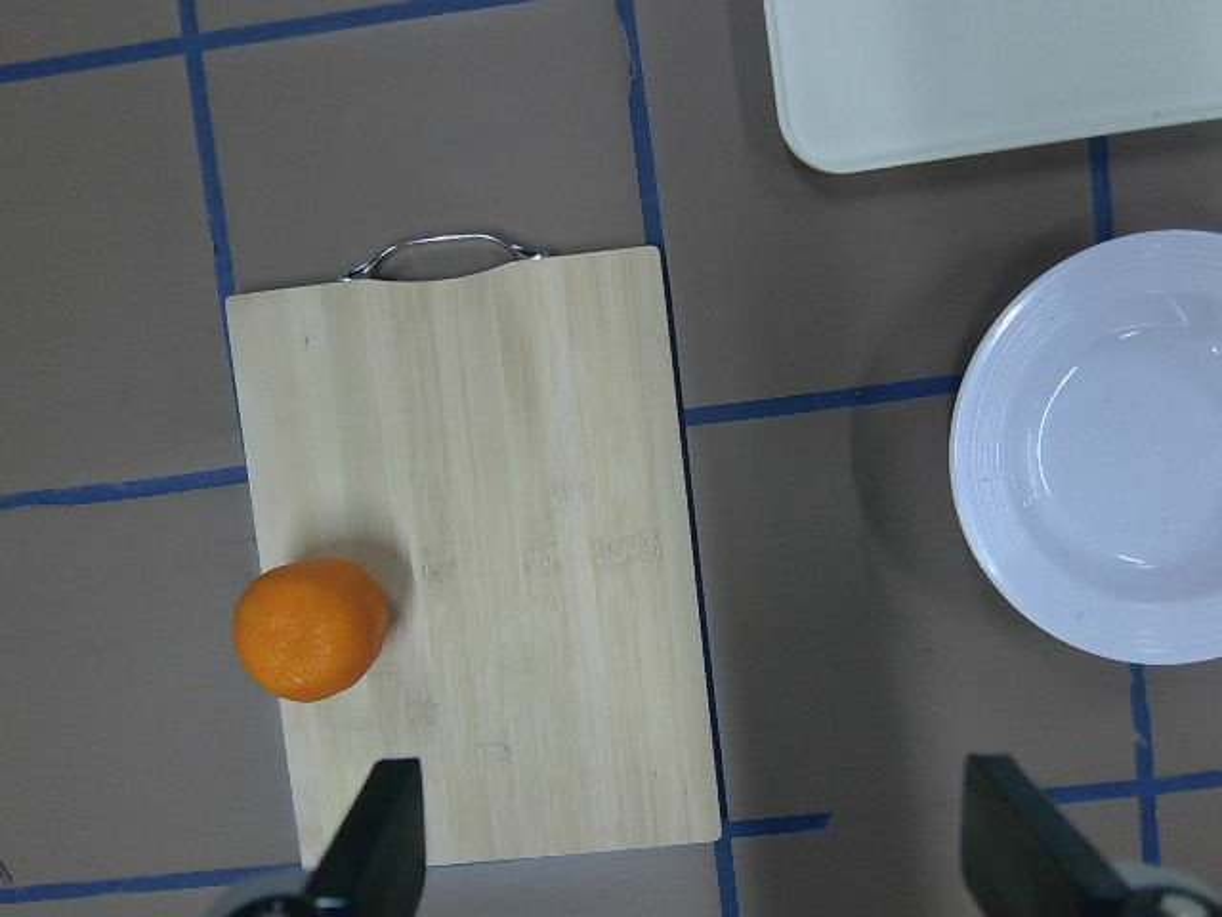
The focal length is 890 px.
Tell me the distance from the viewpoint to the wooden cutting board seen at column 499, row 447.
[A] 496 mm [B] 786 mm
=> [A] 496 mm
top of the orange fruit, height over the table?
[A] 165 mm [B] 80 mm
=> [B] 80 mm
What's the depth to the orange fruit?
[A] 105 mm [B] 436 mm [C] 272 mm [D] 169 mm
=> [B] 436 mm
